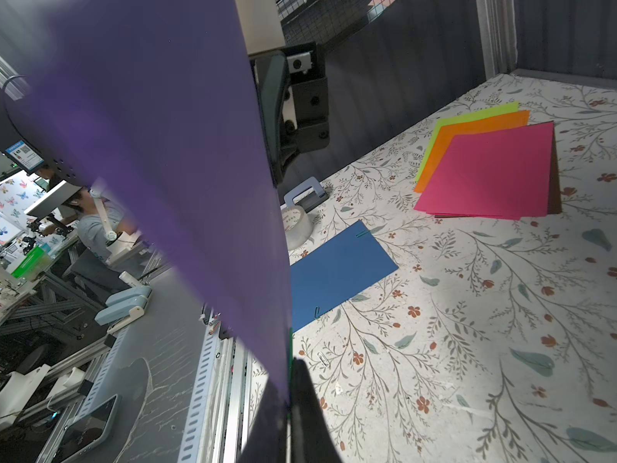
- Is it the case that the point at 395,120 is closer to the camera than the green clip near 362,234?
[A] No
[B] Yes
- A
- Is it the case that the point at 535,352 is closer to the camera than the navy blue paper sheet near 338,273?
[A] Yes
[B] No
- A
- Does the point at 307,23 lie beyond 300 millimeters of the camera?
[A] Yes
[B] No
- A
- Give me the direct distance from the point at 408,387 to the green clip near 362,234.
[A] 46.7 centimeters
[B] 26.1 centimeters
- B
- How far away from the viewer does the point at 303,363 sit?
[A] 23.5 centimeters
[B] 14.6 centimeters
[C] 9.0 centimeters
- C
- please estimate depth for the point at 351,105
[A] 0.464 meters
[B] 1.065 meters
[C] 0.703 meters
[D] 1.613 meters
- C
